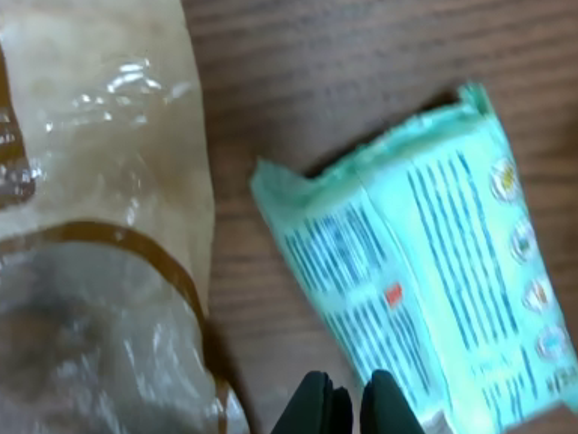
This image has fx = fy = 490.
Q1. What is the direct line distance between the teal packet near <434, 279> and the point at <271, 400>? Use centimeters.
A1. Around 7 centimeters, point to point.

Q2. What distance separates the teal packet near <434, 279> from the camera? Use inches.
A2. Its depth is about 6 inches.

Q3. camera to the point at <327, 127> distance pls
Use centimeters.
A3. About 16 centimeters from the camera.

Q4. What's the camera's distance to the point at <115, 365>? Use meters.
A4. I'd say 0.14 meters.

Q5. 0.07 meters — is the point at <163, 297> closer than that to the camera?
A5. no

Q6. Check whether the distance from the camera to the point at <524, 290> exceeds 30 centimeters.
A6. no

